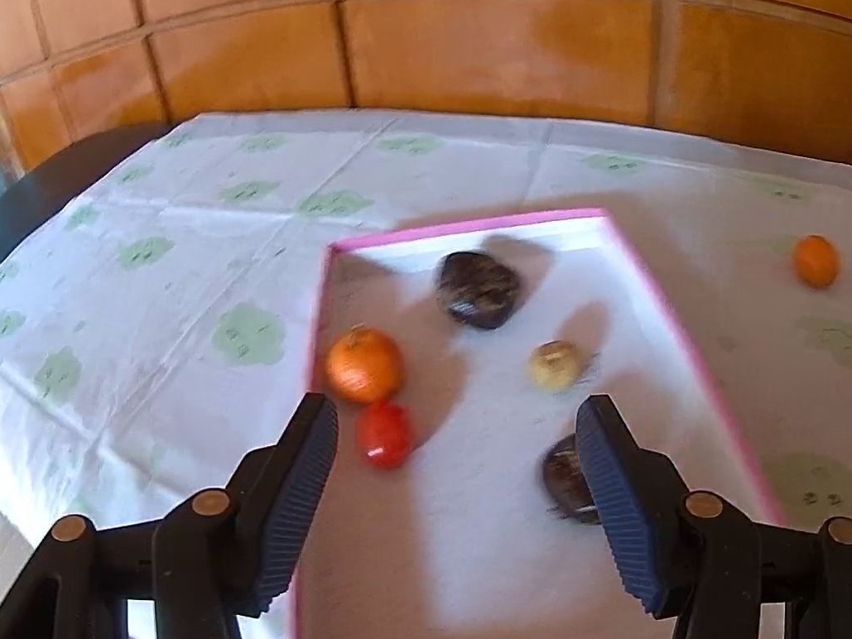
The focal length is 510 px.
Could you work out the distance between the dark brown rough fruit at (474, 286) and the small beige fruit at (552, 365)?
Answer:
6.7 cm.
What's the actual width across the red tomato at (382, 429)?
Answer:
2.6 cm.
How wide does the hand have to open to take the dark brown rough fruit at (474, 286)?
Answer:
4.8 cm.
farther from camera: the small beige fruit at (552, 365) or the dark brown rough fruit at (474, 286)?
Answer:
The dark brown rough fruit.
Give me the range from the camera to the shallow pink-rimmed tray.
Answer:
16.4 cm.
